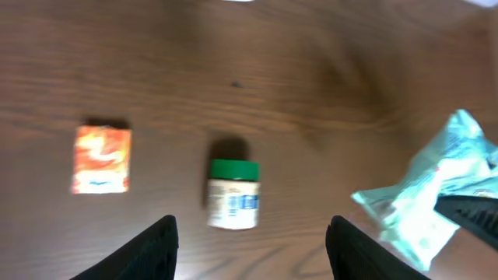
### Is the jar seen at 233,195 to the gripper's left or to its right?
left

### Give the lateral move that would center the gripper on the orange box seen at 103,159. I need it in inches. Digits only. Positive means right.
-6.6

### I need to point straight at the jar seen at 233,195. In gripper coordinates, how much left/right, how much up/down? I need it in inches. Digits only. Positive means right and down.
-0.8, 4.8

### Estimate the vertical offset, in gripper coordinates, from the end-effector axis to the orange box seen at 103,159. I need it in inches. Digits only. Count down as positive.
2.8

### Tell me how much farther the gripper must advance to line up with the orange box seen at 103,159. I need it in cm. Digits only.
17.4

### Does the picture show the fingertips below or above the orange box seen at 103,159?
below

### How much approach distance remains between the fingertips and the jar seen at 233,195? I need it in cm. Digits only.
17.2

